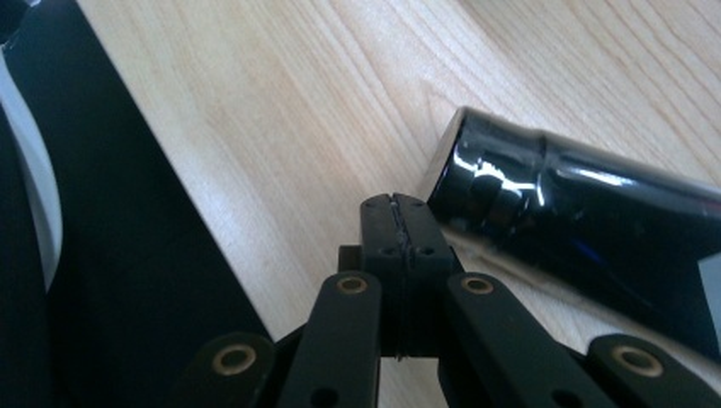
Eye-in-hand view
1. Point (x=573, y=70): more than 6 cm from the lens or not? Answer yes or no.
yes
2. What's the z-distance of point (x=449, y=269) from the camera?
7.5 cm
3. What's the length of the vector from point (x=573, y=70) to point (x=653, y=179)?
5.0 cm
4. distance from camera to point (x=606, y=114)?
12.5 cm
